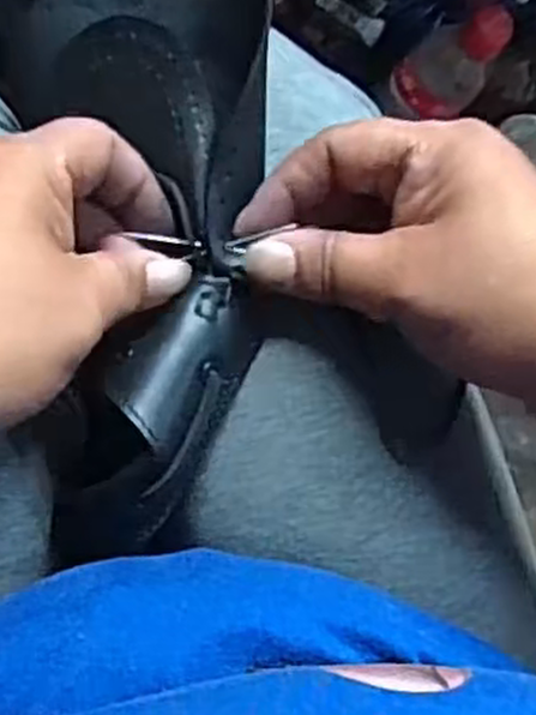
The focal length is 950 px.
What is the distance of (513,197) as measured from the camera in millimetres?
285

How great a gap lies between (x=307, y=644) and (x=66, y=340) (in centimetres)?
11.1

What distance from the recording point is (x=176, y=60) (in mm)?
320

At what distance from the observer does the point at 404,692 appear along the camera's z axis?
0.720 ft

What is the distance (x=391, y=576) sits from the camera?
1.052 feet

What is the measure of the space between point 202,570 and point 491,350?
10.8 cm

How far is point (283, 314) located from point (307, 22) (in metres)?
0.534

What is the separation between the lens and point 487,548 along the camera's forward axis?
33.9cm

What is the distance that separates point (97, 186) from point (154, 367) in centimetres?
6.0

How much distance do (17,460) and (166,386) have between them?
2.33 inches

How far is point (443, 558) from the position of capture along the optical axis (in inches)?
12.86

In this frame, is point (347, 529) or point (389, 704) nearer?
point (389, 704)

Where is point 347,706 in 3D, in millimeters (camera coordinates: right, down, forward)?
(18, 79, 213)

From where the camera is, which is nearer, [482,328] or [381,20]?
[482,328]

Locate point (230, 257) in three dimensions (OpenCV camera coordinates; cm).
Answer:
(-1.3, -3.3, 31.6)

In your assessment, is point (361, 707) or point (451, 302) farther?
point (451, 302)

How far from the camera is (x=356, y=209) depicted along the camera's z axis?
1.075 ft

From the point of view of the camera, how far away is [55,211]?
0.882ft

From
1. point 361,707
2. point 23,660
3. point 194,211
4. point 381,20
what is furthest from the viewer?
point 381,20

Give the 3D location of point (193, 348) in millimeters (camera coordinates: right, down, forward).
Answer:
(-24, -3, 308)

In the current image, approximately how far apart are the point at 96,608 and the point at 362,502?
0.331ft

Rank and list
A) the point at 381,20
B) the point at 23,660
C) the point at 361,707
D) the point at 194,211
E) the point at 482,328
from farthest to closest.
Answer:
the point at 381,20, the point at 194,211, the point at 482,328, the point at 23,660, the point at 361,707

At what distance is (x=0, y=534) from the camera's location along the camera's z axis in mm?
306
